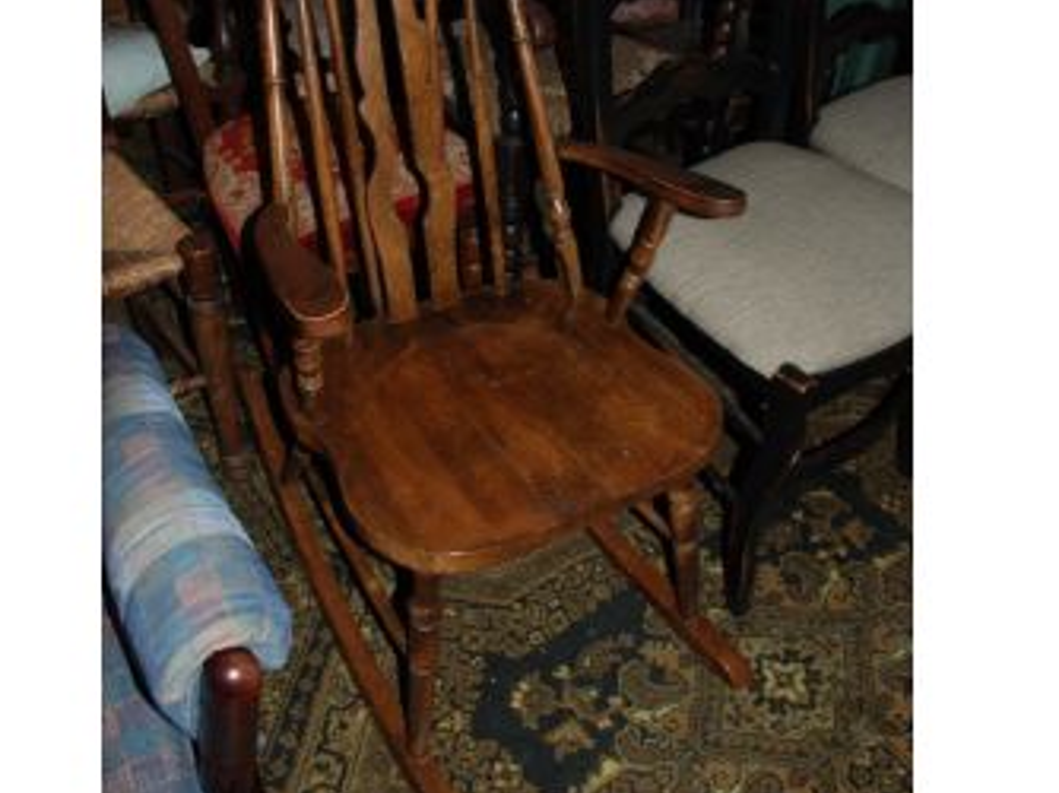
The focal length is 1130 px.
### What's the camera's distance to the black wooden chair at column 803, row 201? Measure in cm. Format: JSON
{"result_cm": 162}

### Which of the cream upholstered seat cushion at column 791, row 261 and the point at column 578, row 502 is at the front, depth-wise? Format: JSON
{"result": "point at column 578, row 502"}

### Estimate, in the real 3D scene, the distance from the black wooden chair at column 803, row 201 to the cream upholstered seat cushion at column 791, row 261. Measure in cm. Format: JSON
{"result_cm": 15}

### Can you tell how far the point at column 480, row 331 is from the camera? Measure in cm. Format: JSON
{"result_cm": 147}

